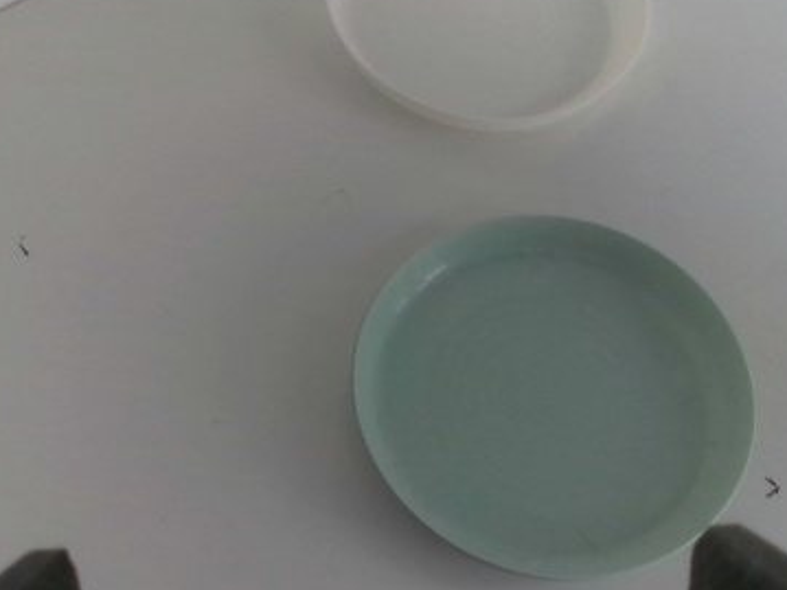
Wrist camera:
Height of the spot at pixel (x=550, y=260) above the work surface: 20 millimetres
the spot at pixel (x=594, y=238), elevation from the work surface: 31 millimetres
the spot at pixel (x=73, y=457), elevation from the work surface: 0 millimetres
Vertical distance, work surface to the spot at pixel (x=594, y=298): 15 millimetres
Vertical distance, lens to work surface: 432 millimetres
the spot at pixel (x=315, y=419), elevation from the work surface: 0 millimetres
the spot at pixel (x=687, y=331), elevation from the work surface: 27 millimetres
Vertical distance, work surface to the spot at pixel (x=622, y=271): 25 millimetres
